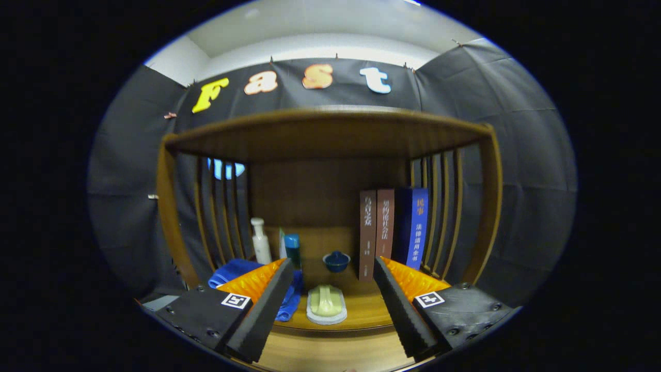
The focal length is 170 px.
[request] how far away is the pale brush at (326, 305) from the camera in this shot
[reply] 0.239 meters
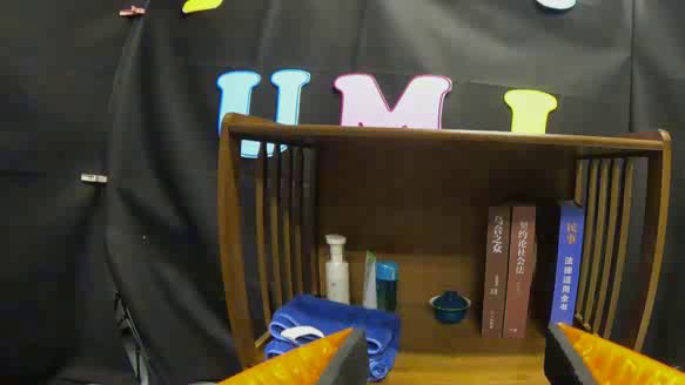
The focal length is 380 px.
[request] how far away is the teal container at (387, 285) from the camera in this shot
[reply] 0.660 meters
